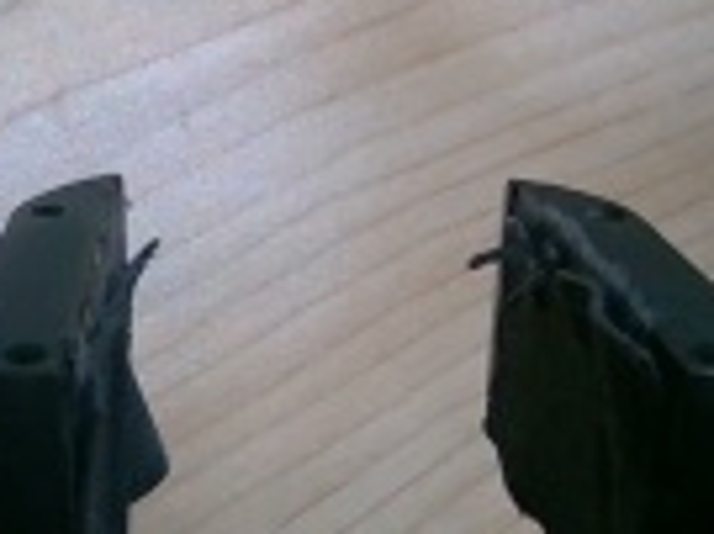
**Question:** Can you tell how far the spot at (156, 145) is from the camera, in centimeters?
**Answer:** Depth: 15.0 cm.

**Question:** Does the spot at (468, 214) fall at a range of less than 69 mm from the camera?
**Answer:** no

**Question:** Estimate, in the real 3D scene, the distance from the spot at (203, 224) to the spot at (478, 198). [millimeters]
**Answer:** Best guess: 44 mm.

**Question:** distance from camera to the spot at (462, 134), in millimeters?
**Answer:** It's roughly 174 mm from the lens.

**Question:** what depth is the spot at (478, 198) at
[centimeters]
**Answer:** It's roughly 17.2 cm from the lens.

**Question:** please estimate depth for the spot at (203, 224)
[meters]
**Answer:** About 0.150 m from the camera.

